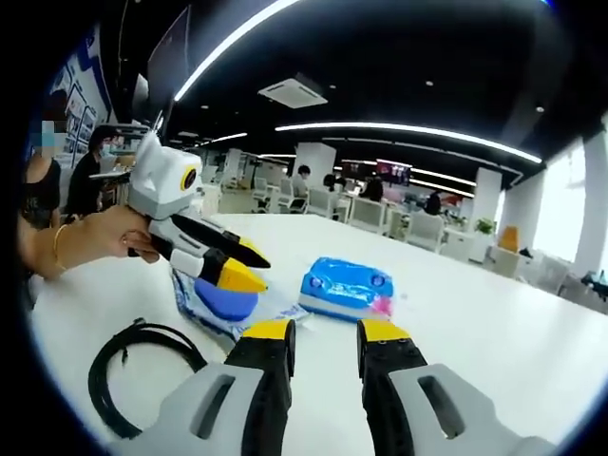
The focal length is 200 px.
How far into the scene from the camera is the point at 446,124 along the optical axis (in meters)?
3.16

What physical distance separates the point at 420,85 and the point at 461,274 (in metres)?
3.19

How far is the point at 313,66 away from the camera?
2.36 meters

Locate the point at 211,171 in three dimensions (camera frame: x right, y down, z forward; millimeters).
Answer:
(-1550, -834, 2423)

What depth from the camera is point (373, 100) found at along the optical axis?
3114 mm

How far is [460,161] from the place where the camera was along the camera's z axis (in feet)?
13.61

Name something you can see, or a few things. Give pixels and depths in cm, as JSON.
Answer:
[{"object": "wipes packet", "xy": [346, 284], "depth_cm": 27.2}]

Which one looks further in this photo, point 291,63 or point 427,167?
point 427,167

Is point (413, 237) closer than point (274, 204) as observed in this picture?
Yes

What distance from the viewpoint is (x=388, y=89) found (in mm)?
2691

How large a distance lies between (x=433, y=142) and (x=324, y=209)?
3.17 m

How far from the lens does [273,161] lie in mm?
5058

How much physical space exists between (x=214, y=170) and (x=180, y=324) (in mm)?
2795

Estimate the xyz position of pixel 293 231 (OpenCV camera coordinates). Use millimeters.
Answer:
(-108, -1, 730)

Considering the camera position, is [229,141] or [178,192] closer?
[178,192]

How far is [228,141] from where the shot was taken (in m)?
5.03

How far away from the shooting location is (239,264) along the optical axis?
183 millimetres

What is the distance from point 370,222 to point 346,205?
2.509 feet
